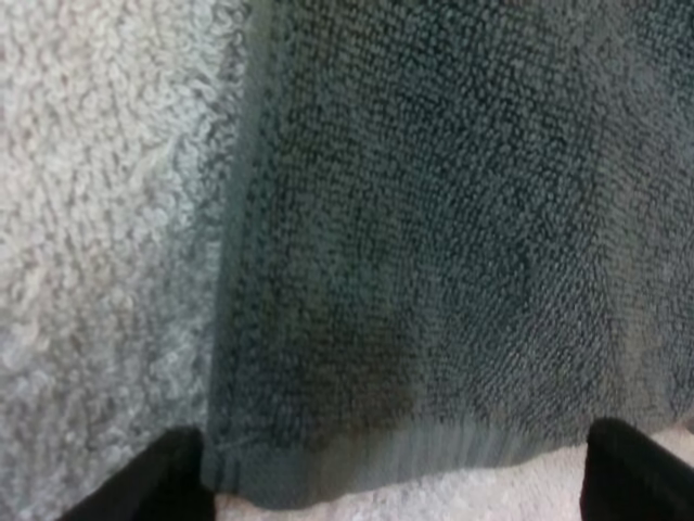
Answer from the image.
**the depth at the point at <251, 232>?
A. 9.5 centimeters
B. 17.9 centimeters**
A

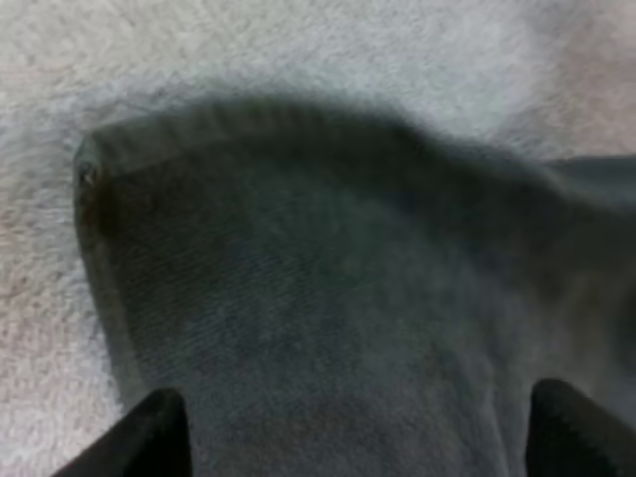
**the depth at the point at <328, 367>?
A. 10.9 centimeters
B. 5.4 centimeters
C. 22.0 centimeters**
C

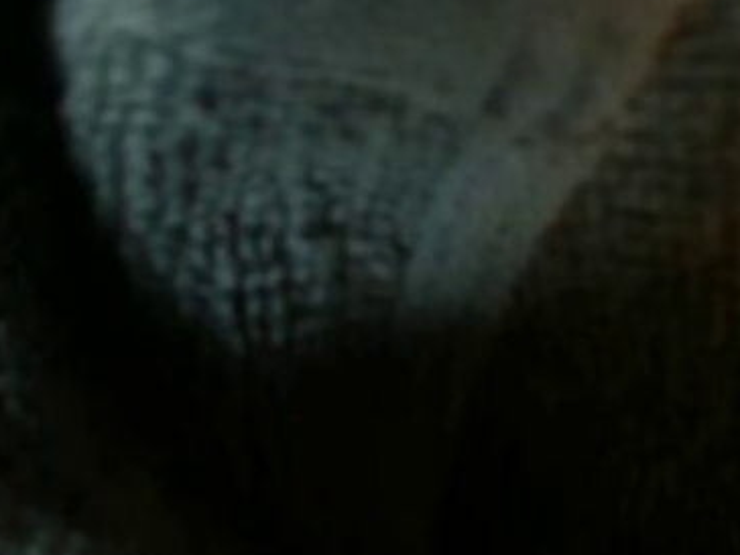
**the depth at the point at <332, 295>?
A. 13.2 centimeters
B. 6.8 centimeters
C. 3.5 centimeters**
A

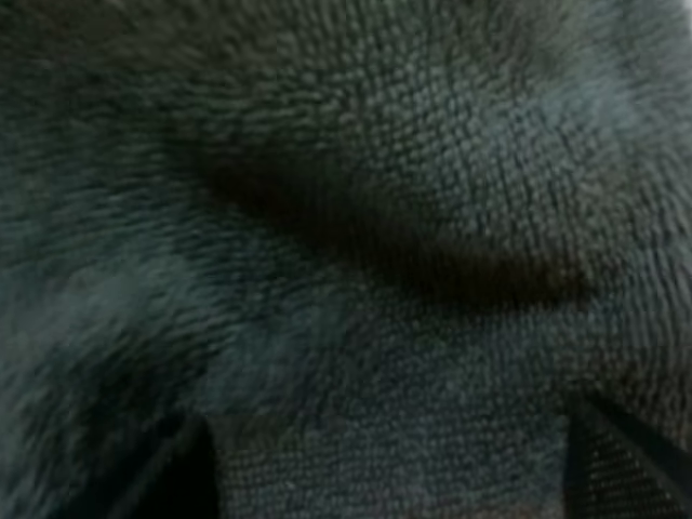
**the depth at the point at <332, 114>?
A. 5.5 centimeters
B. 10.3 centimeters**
B

